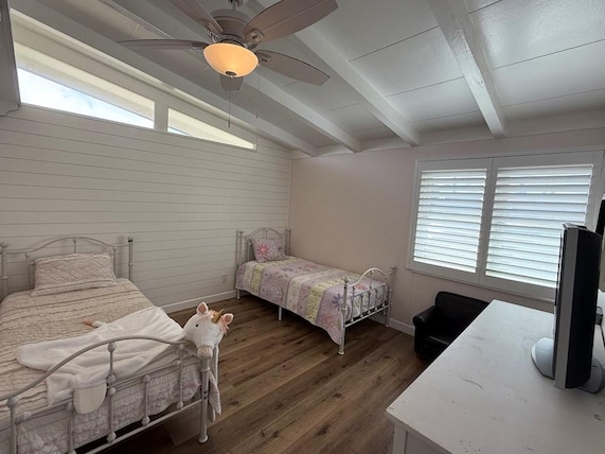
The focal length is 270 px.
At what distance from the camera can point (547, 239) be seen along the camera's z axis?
7.94ft

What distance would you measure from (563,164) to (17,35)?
4799mm

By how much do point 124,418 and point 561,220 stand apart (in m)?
3.43

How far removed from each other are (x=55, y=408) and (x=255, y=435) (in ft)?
3.72

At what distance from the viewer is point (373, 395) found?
2.24 m

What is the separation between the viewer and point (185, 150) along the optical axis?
330 centimetres

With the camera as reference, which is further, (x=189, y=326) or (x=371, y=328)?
(x=371, y=328)

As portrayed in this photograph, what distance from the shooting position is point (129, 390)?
4.53 feet

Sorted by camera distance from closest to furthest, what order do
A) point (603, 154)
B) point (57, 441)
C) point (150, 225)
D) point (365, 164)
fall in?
point (57, 441), point (603, 154), point (150, 225), point (365, 164)

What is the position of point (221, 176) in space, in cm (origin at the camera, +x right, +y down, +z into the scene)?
(-115, -72, 370)

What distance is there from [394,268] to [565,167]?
5.97ft

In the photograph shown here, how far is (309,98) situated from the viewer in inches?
109

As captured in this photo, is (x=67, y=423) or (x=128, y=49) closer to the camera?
(x=67, y=423)

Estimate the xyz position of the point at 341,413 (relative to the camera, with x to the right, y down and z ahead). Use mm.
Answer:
(282, 1373, 2025)

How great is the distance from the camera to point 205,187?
3537 millimetres

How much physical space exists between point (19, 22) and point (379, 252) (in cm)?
424

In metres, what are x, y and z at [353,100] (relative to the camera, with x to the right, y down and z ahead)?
(0.50, -1.28, 2.67)

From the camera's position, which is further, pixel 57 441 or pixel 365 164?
pixel 365 164

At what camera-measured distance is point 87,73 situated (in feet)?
8.33

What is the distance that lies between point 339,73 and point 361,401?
8.35 feet

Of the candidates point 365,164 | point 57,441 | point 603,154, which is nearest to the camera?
point 57,441

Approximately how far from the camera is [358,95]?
7.49 ft

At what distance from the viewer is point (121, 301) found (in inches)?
87.9
